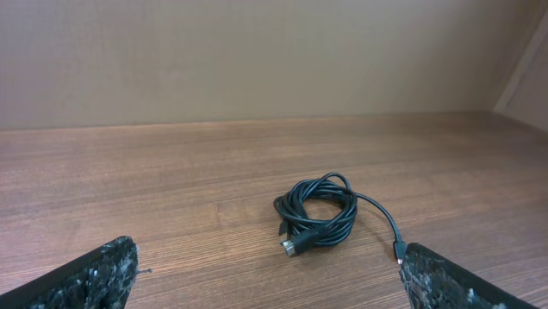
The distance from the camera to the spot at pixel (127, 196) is 0.383m.
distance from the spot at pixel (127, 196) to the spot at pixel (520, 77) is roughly 1.080m
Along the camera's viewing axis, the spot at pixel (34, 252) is 0.291m out.
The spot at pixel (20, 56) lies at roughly 0.466m from the camera.
